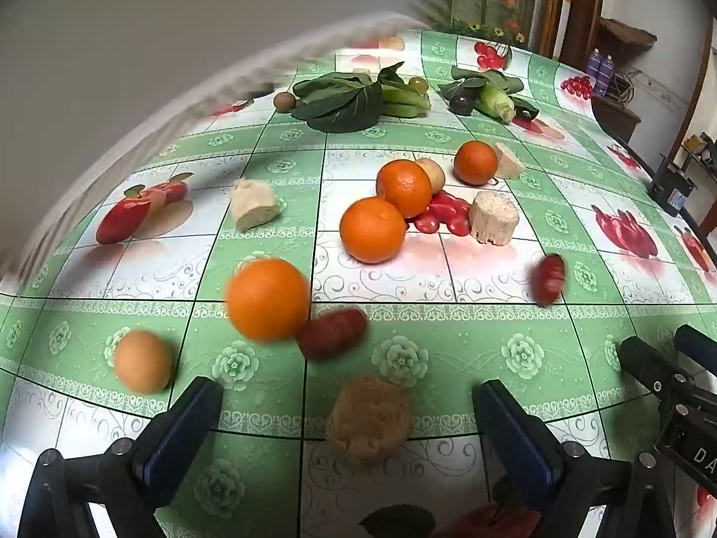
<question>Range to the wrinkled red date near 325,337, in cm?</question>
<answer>Around 11.5 cm.</answer>
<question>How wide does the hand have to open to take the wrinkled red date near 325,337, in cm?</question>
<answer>That'd be about 1.6 cm.</answer>
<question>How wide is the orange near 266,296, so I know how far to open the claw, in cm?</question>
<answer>Close to 3.2 cm.</answer>
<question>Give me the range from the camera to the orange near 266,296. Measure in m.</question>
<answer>0.106 m or so.</answer>
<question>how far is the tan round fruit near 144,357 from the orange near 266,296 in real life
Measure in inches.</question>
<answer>Close to 2.2 in.</answer>
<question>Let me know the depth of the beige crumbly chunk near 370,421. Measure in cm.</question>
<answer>9.2 cm from the camera.</answer>
